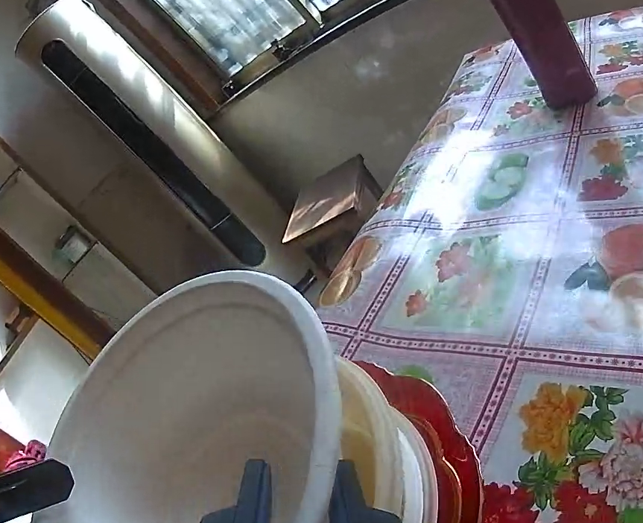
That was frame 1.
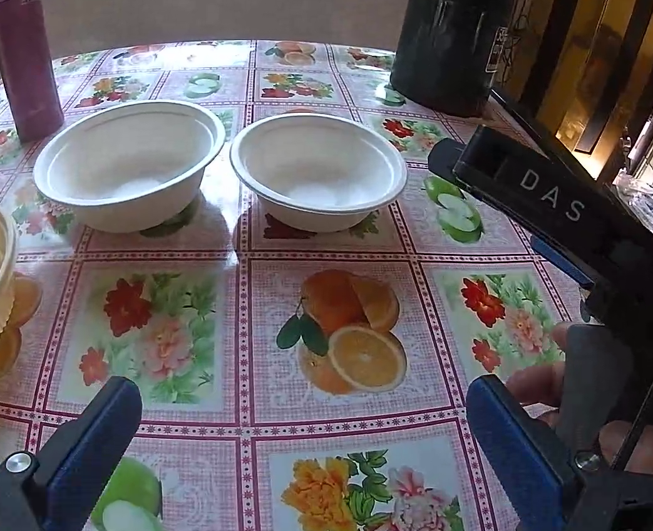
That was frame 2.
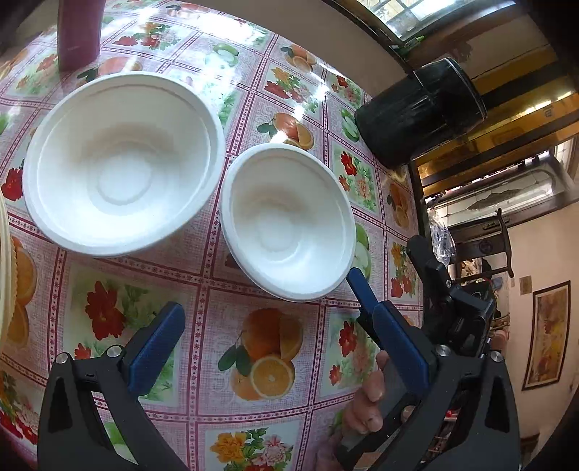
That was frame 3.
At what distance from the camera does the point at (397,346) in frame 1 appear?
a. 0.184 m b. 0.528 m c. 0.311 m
c
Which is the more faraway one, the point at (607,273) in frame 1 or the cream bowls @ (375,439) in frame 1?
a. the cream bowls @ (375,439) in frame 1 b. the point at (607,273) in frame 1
b
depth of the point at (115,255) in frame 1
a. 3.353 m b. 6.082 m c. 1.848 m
c
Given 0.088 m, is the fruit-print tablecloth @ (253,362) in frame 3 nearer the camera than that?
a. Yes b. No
b
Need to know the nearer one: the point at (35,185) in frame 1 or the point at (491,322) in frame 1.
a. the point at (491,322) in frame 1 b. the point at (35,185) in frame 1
a
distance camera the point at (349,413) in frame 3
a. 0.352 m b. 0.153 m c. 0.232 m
b
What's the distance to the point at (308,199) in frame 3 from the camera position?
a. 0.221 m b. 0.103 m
a
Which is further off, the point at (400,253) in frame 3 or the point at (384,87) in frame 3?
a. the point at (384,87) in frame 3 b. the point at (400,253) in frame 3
a
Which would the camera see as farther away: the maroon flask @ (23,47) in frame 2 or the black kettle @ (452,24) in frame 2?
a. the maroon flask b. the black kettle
b
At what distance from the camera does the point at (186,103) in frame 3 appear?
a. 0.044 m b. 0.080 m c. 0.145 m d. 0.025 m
c
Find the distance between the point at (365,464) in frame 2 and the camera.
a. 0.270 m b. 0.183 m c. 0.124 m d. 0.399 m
b
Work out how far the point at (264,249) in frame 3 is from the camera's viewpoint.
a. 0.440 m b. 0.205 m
b
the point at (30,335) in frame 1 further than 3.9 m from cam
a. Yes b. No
b
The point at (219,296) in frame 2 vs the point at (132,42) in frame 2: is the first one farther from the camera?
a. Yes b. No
b
